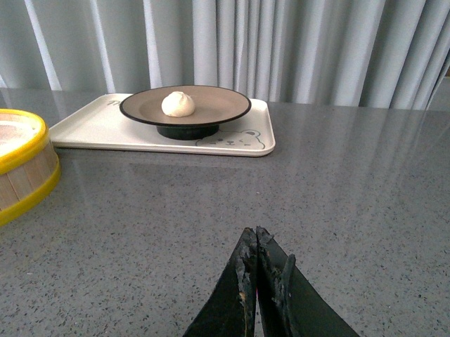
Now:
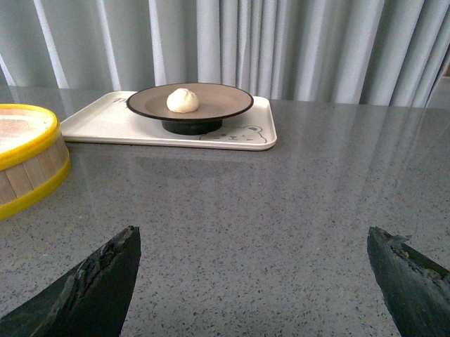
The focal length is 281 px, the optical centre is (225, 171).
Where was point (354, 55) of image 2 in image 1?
[353, 56]
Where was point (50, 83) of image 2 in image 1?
[43, 84]
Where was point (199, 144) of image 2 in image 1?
[195, 150]
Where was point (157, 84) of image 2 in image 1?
[152, 86]
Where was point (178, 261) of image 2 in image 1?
[172, 279]
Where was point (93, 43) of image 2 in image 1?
[86, 44]
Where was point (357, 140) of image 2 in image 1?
[358, 145]
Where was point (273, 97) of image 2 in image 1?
[272, 99]
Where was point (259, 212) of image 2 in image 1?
[257, 224]
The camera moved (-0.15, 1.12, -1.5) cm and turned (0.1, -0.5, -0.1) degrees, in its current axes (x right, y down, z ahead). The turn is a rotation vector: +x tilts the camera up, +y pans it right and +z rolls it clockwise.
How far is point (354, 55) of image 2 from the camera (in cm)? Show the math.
Match in image 1: (353, 56)
Lens distortion: small
Corrected for the turn = (353, 56) rotated by (-0.1, 0.5, 0.1) degrees = (356, 56)
Disparity in x = 356 - 354 = 2 px, too small to triangulate
Depth by eye ≈ 64.3 cm
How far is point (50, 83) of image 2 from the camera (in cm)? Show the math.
Match in image 1: (43, 84)
Lens distortion: small
Corrected for the turn = (43, 84) rotated by (-0.1, 0.5, 0.1) degrees = (47, 85)
Disparity in x = 47 - 50 = -3 px, too small to triangulate
Depth by eye ≈ 79.0 cm
